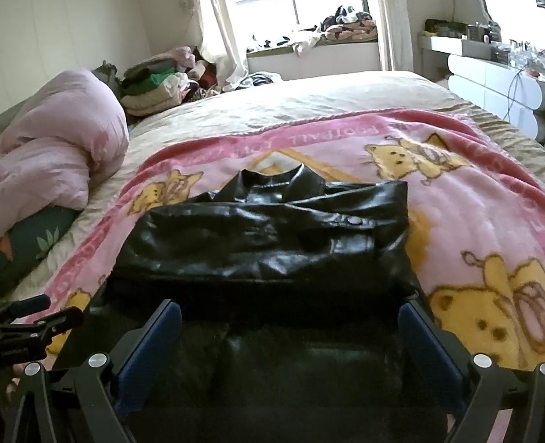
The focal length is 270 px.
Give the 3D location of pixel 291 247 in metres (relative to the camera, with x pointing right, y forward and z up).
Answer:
(0.023, 0.327, -0.032)

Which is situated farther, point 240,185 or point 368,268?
point 240,185

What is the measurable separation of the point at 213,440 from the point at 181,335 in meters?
0.127

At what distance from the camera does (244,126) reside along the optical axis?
937 millimetres

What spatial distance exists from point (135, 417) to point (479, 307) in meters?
0.377

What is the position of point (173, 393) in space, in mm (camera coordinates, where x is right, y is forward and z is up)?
(-100, 212, -167)

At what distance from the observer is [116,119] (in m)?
0.847

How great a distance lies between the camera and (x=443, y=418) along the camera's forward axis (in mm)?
131

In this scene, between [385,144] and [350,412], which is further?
[385,144]

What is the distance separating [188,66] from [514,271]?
98.95 inches

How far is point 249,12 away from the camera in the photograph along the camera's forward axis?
2.488 m

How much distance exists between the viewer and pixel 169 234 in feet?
1.317

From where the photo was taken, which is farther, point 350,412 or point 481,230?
point 481,230

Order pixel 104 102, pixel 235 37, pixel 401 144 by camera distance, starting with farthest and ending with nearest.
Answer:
pixel 235 37 > pixel 104 102 > pixel 401 144

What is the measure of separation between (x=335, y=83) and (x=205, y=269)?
1.268 m

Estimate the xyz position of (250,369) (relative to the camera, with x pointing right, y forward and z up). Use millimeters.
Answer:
(-23, 227, -140)

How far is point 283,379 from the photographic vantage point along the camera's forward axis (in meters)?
0.213

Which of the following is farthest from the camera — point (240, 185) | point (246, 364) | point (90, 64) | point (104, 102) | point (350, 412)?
point (90, 64)

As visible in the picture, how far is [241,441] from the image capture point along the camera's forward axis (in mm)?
168

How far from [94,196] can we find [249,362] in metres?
0.892

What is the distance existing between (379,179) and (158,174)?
60.2 cm

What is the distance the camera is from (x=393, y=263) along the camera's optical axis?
0.856ft

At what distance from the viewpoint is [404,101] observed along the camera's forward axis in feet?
2.723
